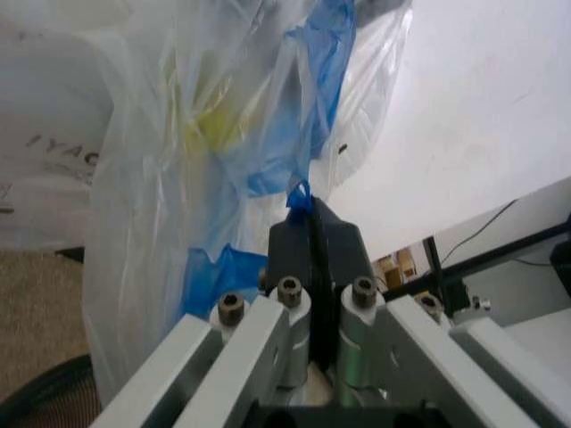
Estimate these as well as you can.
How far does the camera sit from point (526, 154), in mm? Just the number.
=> 490
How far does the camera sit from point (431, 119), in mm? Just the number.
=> 402
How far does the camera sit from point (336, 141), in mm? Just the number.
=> 334
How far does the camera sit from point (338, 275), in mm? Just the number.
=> 97
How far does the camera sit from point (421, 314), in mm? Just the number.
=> 73
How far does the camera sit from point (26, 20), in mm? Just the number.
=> 190
